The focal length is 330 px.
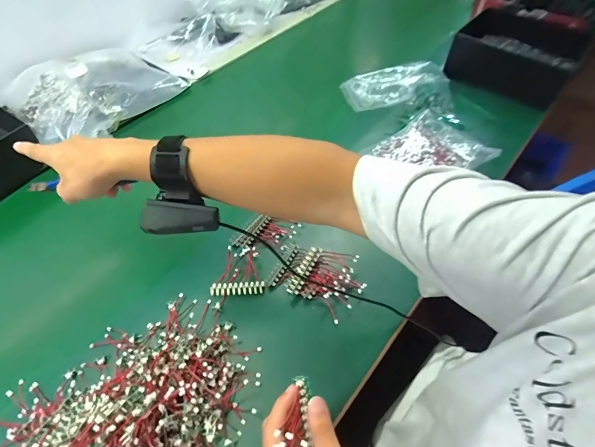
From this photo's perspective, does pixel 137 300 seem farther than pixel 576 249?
Yes

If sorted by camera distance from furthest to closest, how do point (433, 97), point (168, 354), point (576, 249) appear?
1. point (433, 97)
2. point (168, 354)
3. point (576, 249)

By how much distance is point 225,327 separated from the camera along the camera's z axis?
0.426 m

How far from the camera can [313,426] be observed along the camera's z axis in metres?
0.289

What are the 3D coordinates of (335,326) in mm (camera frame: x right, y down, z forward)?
(49, 134, 429)

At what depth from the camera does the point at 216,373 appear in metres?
0.389

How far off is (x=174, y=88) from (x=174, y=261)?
13.79 inches

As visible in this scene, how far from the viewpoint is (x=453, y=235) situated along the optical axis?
9.42 inches

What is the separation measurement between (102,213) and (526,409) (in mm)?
671

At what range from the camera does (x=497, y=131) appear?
2.472ft

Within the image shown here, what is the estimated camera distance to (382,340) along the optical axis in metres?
0.428

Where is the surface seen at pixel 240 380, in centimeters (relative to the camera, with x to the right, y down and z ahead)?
(-7.0, 19.0, 39.9)

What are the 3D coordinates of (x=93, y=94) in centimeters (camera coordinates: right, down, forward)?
(-39.3, -24.9, 63.4)

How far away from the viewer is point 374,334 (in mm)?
427

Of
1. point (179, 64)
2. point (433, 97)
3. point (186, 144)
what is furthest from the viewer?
point (179, 64)

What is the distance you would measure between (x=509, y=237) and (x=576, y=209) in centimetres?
4.3

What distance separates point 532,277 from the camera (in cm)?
21.9

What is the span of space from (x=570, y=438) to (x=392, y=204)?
0.187m

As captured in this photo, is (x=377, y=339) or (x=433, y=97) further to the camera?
(x=433, y=97)

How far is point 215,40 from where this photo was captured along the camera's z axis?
0.910m

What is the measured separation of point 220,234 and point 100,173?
316 mm

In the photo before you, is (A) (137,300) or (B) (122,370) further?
(A) (137,300)

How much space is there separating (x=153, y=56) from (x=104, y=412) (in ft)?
2.897
